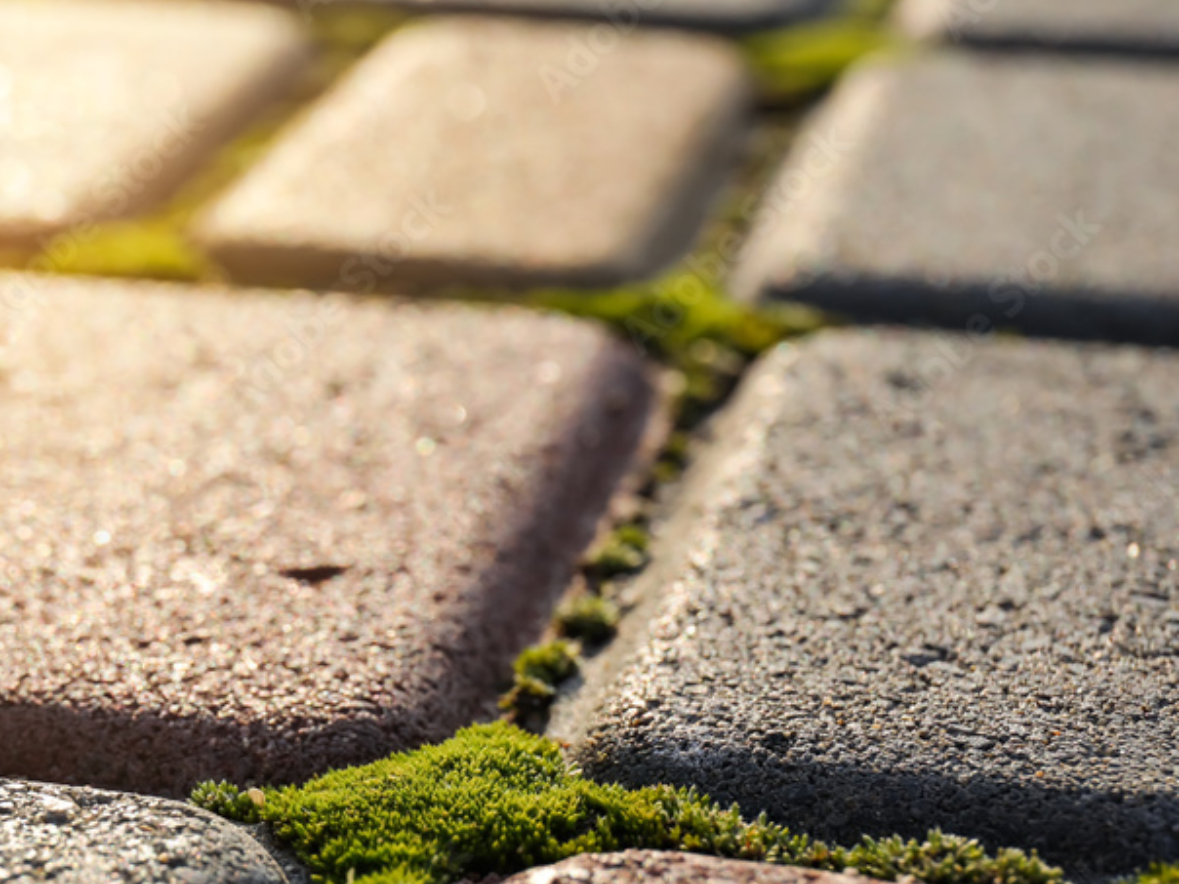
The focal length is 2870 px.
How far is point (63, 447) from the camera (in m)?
0.442
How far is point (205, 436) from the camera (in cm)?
44.4
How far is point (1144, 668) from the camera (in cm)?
37.9
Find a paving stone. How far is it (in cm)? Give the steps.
Position in the image: (492, 162)
Edges: (203, 221), (746, 108)
Size in pixels = √((746 − 203)² + (221 − 108)²) = 555 px
True size ≈ 10.5 cm
Distance = focal length × true size ÷ size in pixels = 2870 × 10.5 ÷ 555 = 54.3 cm
